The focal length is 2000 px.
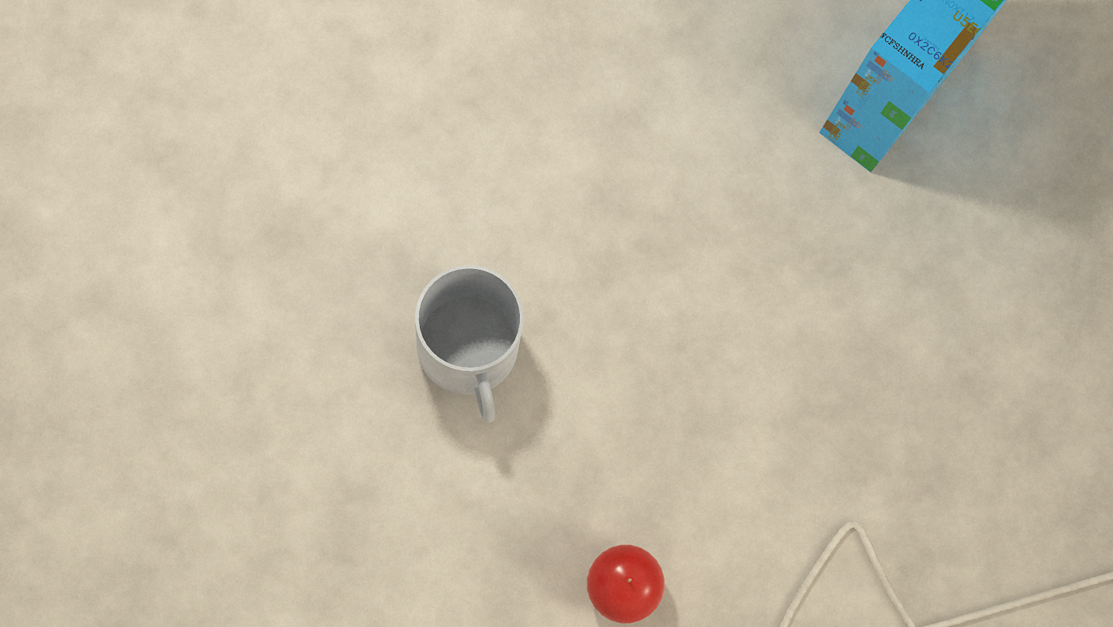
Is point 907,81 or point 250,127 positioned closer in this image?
point 907,81

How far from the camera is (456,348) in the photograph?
1.798m

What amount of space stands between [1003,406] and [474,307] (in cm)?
48.9

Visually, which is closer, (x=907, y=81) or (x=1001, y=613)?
(x=907, y=81)

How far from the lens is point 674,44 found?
1877mm

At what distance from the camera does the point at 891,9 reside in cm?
189.7

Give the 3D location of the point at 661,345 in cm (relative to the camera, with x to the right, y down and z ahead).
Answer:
(9.5, 2.9, 181.4)

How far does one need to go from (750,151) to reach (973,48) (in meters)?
0.239

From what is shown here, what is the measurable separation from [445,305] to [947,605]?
0.521m

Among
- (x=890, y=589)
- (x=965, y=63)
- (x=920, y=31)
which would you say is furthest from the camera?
(x=965, y=63)

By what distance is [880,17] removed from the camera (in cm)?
189.4

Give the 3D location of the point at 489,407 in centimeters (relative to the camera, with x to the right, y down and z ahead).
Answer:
(-5.7, 8.0, 170.3)

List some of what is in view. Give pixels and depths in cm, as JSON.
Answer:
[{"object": "mug", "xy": [469, 332], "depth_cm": 180.2}]

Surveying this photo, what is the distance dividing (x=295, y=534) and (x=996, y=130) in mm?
748

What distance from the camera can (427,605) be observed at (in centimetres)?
175.2

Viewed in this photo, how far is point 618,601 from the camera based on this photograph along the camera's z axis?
1.705 m

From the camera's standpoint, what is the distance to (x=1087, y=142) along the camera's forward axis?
6.166 ft

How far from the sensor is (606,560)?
171.7 centimetres
